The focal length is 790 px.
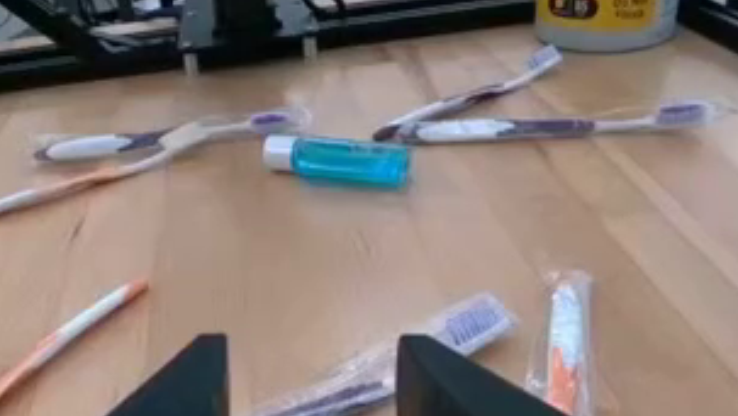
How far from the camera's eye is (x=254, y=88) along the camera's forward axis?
2.118ft

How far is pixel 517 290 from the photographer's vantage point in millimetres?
381

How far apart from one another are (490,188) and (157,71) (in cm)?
36.5

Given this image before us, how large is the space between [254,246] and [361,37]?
0.352m

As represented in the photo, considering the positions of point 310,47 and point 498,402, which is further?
point 310,47

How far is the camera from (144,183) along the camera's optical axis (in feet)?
1.643

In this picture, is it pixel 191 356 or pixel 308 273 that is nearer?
pixel 191 356

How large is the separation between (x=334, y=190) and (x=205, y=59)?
274mm

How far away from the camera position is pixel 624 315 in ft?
1.191

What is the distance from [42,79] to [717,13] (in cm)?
57.0

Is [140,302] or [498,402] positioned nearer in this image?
[498,402]

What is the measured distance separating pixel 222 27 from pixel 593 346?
1.565 feet

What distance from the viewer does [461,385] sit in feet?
0.295

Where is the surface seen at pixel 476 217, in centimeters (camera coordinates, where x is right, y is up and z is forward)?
(5.6, -0.6, 44.2)

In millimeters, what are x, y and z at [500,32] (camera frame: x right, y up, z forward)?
(112, 154, 726)

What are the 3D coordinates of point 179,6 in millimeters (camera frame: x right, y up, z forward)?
(-202, 214, 822)

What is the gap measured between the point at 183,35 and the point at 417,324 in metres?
0.439

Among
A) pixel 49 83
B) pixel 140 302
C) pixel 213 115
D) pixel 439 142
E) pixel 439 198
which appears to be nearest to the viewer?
pixel 140 302

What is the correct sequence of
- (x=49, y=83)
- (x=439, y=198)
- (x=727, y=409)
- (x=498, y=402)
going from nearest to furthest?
(x=498, y=402) → (x=727, y=409) → (x=439, y=198) → (x=49, y=83)

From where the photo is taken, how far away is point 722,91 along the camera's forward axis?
579mm

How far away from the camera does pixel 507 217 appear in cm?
44.0

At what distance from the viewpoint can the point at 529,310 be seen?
368 mm

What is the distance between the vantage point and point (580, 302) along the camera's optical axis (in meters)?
0.360
